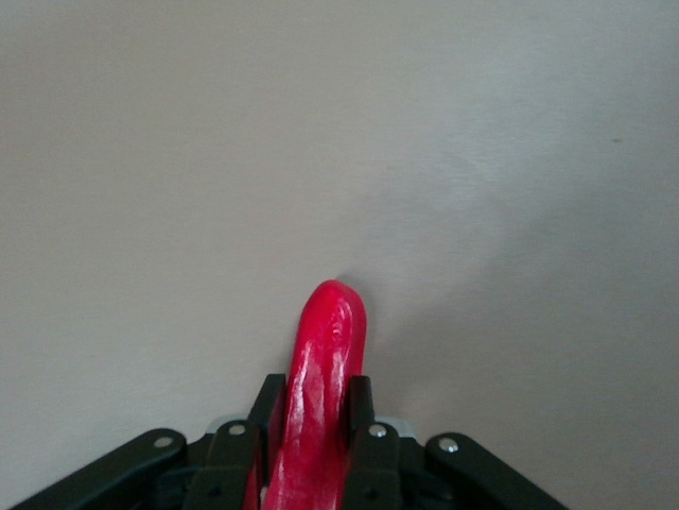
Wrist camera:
| distance from camera to the chili pepper located at (319, 394) | 15 cm. |
| the point at (572, 340) camera depth | 18 cm. |
| proximity winner the point at (570, 377) vs the point at (533, 27) | The point at (570, 377). |
| farther from lens, the point at (350, 98) or the point at (166, 432) | The point at (350, 98). |
| estimated 3D distance, the point at (350, 98) to the chili pepper located at (319, 394) | 14 cm. |
| viewer distance to the point at (362, 102) | 20 cm. |
| distance from camera to the point at (450, 182) | 19 cm. |
